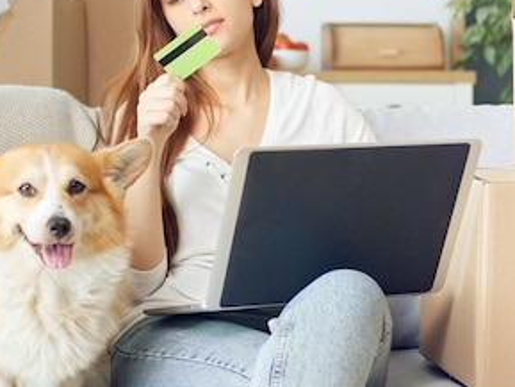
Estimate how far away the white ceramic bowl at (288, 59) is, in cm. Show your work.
Endpoints: (272, 55), (309, 57)
Actual size: about 14.1 cm
Apparent size = sqrt((309 - 272)^2 + (57 - 55)^2) = 37 px
Focal length: about 1210 px
Depth = focal length * actual size / apparent size = 1210 * 14.1 / 37 = 461.1 cm
